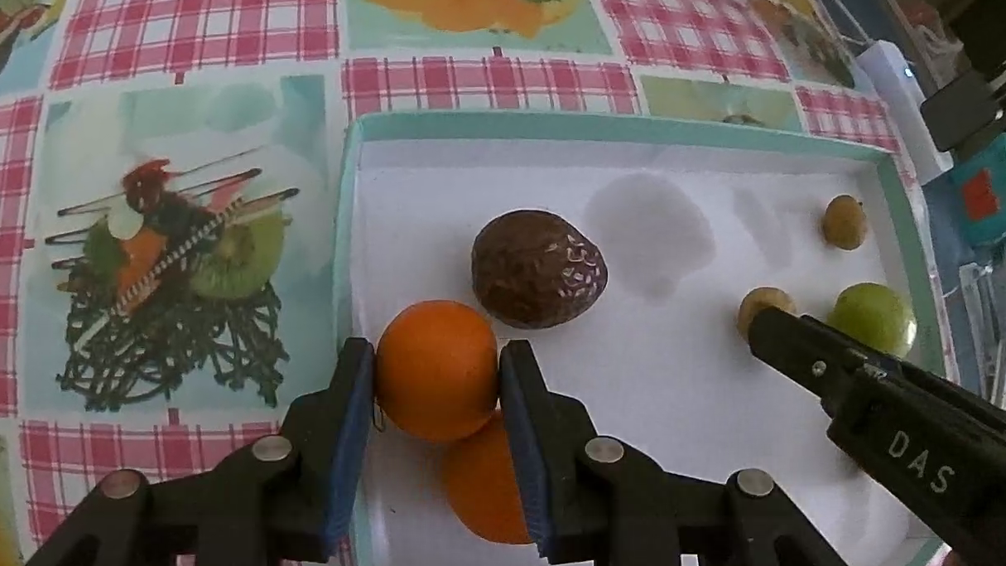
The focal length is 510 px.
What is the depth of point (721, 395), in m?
0.158
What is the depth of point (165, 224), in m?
0.151
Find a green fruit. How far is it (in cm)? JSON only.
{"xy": [861, 317], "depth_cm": 15.4}
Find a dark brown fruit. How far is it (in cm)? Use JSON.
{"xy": [539, 273], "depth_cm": 13.5}
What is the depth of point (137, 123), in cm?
15.9
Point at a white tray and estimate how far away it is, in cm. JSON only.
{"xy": [663, 374], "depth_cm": 15.7}
